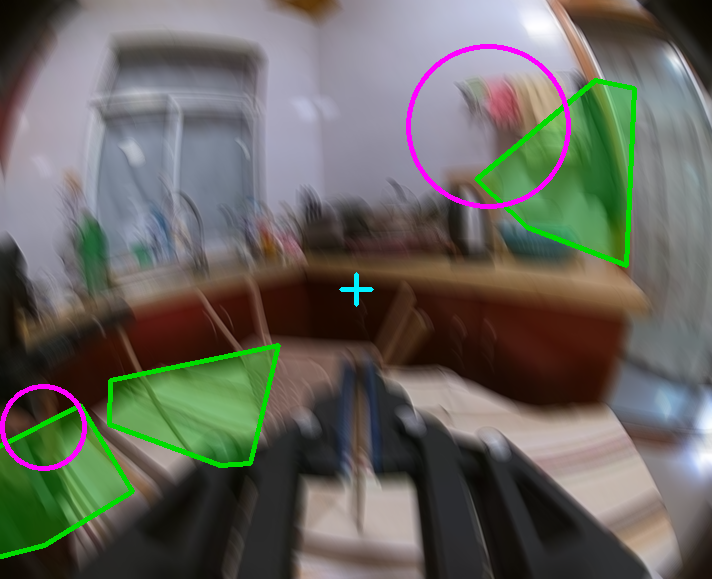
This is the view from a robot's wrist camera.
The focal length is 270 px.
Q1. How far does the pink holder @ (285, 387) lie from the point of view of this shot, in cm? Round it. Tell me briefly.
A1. The depth at the pink holder @ (285, 387) is 33 centimetres.

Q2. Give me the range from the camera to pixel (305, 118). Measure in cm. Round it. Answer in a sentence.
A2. The distance from the camera to pixel (305, 118) comes out to 157 centimetres.

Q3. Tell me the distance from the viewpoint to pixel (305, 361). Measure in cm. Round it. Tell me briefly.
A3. Pixel (305, 361) appears at a camera distance of 38 centimetres.

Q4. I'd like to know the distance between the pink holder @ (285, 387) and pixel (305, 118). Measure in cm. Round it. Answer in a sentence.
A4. The distance of the pink holder @ (285, 387) from pixel (305, 118) is about 188 centimetres.

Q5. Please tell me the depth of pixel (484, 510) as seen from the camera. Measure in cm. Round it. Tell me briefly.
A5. Pixel (484, 510) is at a depth of 5 centimetres.

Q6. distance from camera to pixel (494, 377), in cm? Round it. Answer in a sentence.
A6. Relative to the camera, pixel (494, 377) sits at a depth of 60 centimetres.

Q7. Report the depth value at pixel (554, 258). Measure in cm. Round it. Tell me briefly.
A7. Pixel (554, 258) is at a depth of 69 centimetres.

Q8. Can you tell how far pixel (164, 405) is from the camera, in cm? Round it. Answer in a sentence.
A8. The distance from the camera to pixel (164, 405) comes out to 44 centimetres.

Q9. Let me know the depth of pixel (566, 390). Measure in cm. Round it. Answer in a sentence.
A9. The estimated depth of pixel (566, 390) from the camera is 47 centimetres.

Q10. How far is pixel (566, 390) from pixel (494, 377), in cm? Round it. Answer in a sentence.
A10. A straight line from pixel (566, 390) to pixel (494, 377) would be 20 centimetres long.

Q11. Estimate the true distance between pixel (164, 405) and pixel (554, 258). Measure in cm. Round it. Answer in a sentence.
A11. Measured in 3D, the distance from pixel (164, 405) to pixel (554, 258) is 112 centimetres.

